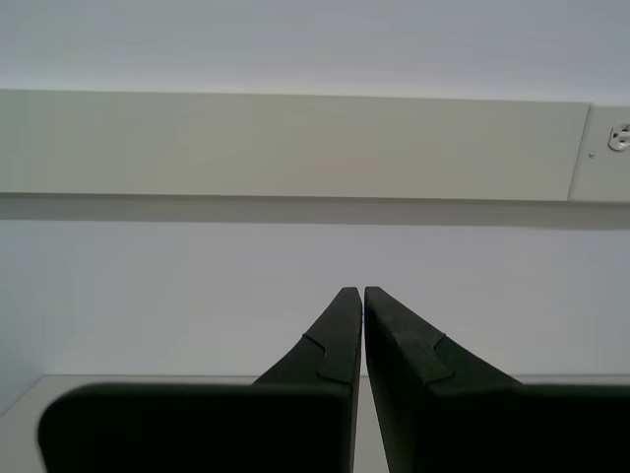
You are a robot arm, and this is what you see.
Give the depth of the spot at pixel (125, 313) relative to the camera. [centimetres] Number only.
60.2
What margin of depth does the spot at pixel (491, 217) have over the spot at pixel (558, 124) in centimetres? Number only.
8.8
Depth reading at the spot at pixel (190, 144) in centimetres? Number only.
47.5
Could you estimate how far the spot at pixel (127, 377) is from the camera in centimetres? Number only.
63.0
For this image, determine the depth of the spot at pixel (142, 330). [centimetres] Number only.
61.3
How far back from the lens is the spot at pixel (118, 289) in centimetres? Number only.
58.8
